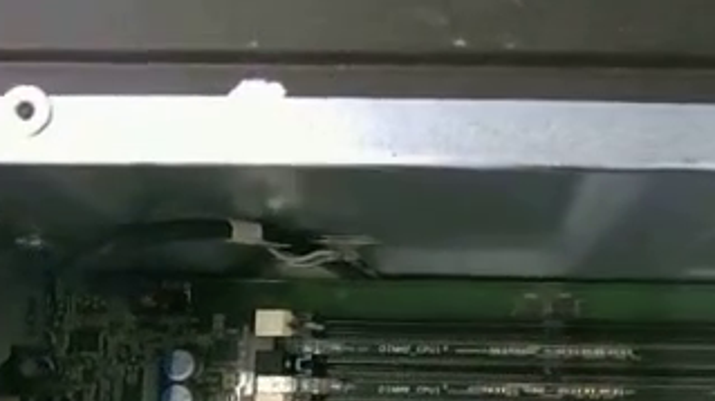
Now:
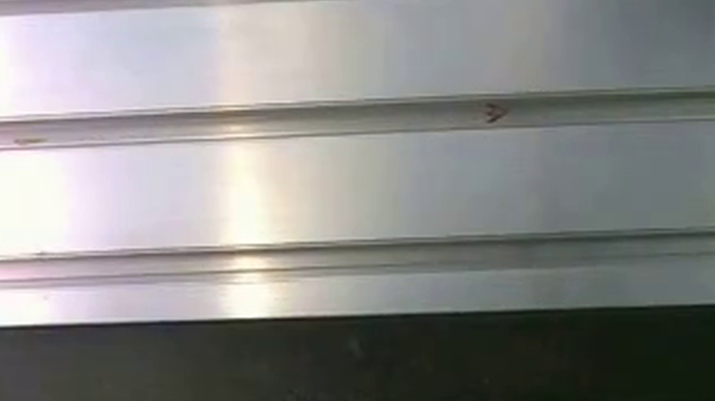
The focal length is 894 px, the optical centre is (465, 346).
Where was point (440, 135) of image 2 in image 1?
hidden
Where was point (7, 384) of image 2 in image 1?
[214, 19]
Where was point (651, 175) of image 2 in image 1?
hidden
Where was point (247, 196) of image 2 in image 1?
hidden
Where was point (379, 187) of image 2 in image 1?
hidden
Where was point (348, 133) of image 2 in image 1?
hidden
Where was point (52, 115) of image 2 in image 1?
out of view
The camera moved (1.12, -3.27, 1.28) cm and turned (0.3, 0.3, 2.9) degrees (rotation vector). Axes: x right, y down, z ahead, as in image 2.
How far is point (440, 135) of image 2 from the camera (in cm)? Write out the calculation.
Same point in image 1: hidden, so can't triangulate
Depth by eye ≈ 25.6 cm
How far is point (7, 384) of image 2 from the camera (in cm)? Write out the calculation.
Same point in image 1: (214, 19)
Lens distortion: small
Without the rotation = (214, 19) rotated by (-0.3, -0.3, -2.9) degrees = (193, 37)
Parallax in y = 37 - 384 = -347 px
Pixels from centre = 37 - 346 = -309 px
Depth = (focal length × move down - pixels from centre × move ahead) / parallax = (894 × (-3.27) - (-309) × 1.28) / (-347) = (-2923.38 - (-395.52)) / (-347) = -2527.86 / (-347) = 7.3 cm
